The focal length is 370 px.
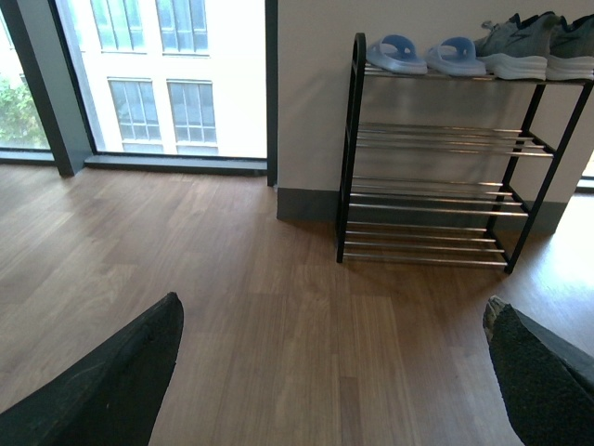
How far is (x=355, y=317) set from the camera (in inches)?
34.23

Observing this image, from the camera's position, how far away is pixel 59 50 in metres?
1.391

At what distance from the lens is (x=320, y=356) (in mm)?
778

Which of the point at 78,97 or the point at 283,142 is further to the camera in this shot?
the point at 78,97

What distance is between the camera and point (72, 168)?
5.059ft

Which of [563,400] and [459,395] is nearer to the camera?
[563,400]

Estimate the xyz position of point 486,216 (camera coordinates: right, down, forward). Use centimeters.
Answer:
(60.2, -3.4, 116.5)

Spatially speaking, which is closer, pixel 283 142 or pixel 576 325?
pixel 576 325

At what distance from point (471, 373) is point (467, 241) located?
49.0 centimetres

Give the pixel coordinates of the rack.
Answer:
(432, 158)

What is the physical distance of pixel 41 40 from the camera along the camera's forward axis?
1318 millimetres

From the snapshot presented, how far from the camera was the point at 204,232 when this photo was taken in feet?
3.820

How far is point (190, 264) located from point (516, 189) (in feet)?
3.337

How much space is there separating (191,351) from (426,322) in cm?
52.9

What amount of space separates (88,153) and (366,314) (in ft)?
4.590

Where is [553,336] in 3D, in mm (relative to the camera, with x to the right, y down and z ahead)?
(57, 24, 81)

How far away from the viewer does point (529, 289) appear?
0.941 metres

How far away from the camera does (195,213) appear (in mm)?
1268
